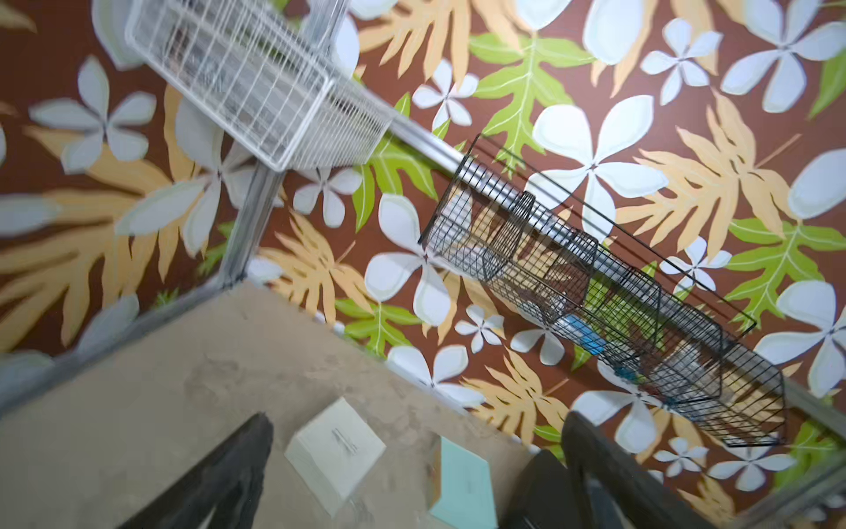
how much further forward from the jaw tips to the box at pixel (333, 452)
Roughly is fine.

0.16 m.

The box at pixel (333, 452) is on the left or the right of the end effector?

Left.

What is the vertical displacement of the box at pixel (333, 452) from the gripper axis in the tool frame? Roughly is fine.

0.27 m down.

